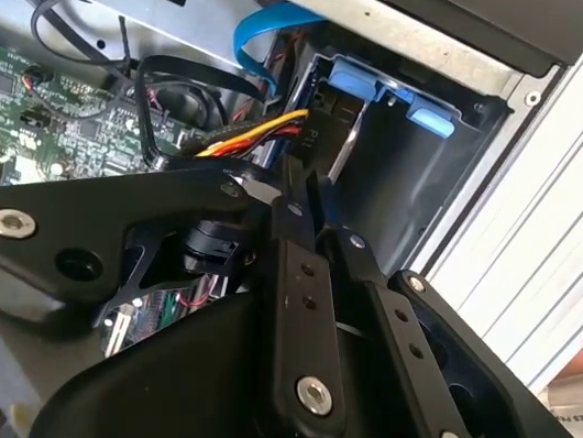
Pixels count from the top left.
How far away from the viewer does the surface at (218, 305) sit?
84 mm
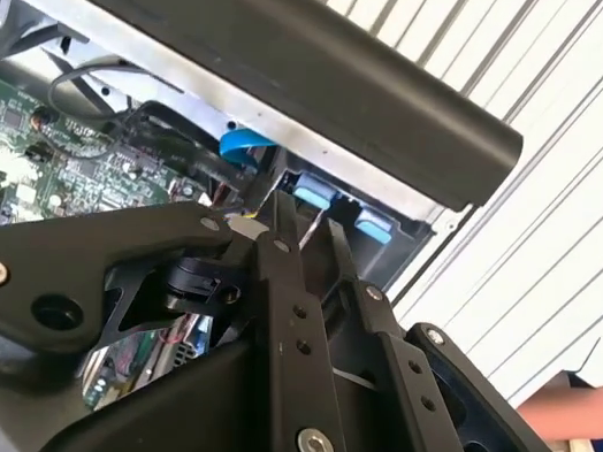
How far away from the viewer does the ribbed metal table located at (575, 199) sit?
372 mm
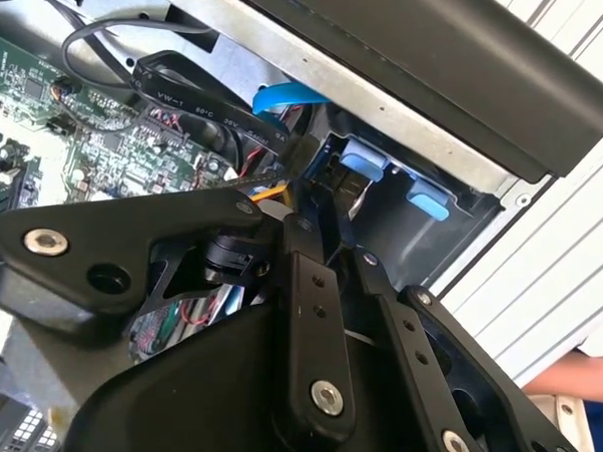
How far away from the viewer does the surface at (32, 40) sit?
262 mm
